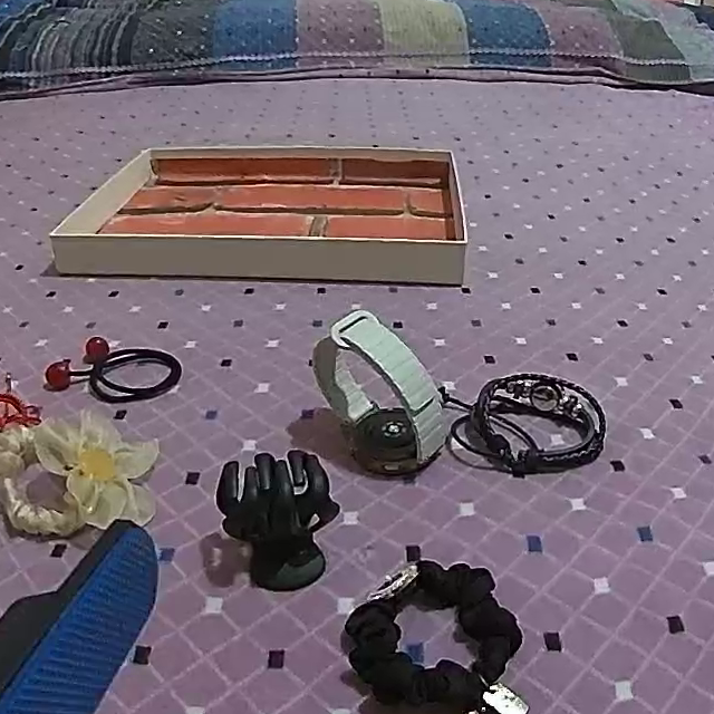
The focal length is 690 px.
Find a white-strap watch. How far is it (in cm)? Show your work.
Position in the image: (399, 434)
Edge pixels: (343, 317), (420, 467)
Apparent size = √((420 − 343)² + (467 − 317)²) = 169 px
Physical size ≈ 8.3 cm
Distance from the camera = focal length × physical size ÷ apparent size = 690 × 8.3 ÷ 169 = 33.9 cm
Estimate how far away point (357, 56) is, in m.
1.229
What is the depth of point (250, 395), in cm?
38.2
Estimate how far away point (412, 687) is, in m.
0.218
